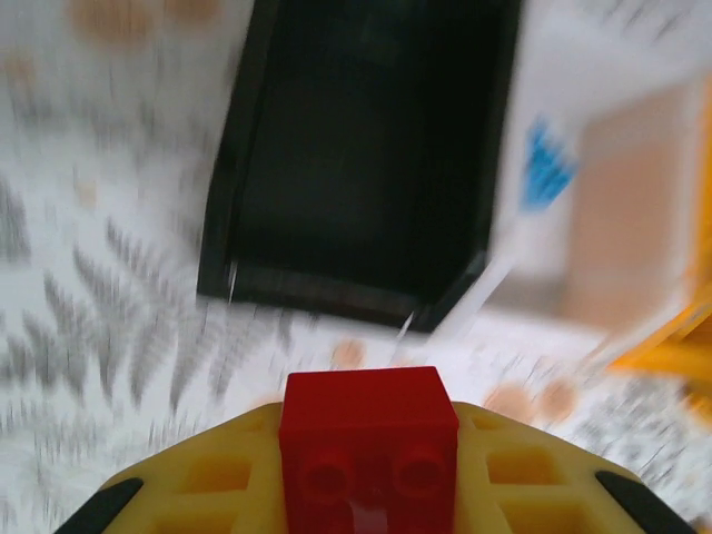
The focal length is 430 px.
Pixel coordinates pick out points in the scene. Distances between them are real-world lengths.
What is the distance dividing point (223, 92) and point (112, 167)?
7.0 cm

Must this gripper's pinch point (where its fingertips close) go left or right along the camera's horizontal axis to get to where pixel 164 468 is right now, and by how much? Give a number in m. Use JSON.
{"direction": "left", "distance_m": 0.032}

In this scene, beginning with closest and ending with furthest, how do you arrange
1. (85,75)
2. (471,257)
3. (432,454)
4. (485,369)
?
(432,454) < (471,257) < (85,75) < (485,369)

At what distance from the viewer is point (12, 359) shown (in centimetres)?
20.3

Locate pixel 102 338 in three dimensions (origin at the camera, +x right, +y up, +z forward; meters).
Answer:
(-0.129, -0.036, 0.215)

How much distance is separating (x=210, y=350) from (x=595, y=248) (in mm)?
242

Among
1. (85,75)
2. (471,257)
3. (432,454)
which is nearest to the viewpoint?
(432,454)

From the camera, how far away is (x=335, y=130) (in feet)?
0.825

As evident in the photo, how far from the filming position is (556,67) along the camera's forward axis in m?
0.254

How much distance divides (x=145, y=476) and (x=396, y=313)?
0.533 ft

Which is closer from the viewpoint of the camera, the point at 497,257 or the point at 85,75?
the point at 497,257

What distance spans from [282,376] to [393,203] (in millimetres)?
119

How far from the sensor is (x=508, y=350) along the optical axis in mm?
284

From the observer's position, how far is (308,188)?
0.805 feet

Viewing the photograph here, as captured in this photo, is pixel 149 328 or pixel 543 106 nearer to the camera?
pixel 149 328

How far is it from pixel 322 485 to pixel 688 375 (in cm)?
31.1

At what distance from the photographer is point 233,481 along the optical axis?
7.2 centimetres

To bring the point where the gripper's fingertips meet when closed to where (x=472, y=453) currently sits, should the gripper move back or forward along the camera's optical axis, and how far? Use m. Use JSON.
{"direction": "back", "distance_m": 0.024}

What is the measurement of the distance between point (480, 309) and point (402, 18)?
0.164 m

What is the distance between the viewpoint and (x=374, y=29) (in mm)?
250

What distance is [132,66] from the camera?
0.224m

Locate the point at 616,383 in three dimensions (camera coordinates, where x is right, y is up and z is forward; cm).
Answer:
(18.6, -8.3, 31.0)

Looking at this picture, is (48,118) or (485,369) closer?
(48,118)

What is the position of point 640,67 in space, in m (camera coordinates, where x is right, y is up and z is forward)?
(0.157, 0.112, 0.240)

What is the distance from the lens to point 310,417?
73 mm

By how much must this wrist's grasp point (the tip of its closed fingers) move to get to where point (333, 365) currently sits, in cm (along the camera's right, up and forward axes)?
(-1.7, -2.2, 15.5)

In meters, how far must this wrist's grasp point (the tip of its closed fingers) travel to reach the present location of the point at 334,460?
0.025
